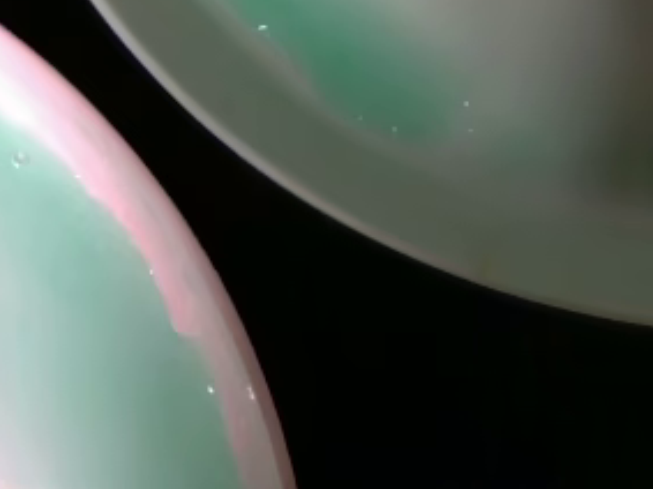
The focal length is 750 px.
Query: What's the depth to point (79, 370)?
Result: 0.104 m
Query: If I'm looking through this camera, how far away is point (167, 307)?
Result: 0.101 m
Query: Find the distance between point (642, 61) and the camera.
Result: 0.095 m
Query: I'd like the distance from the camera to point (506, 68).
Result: 0.096 m
